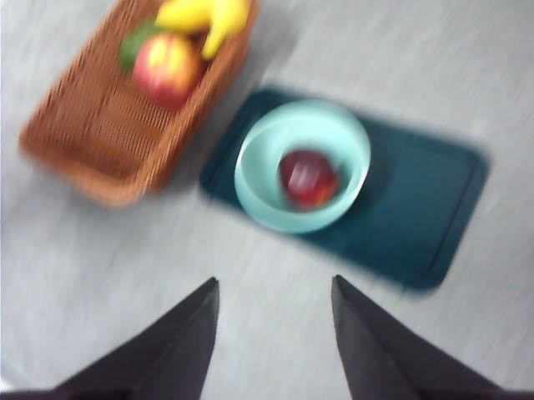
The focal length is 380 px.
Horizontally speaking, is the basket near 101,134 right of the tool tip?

no

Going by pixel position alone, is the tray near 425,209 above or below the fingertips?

above

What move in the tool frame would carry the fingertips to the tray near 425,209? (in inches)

right: 5.6 inches, down: 2.6 inches, forward: 8.8 inches

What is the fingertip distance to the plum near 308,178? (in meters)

0.218 meters

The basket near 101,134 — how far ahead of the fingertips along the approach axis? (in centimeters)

36.3 centimeters

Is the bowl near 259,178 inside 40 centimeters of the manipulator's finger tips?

yes

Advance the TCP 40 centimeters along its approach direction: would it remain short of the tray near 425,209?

no

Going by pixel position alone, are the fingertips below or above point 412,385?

above

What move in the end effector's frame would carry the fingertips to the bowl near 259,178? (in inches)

left: 0.6 inches, down: 1.7 inches, forward: 9.8 inches

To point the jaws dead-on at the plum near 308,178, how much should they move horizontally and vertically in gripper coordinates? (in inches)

right: 1.2 inches, down: 1.3 inches

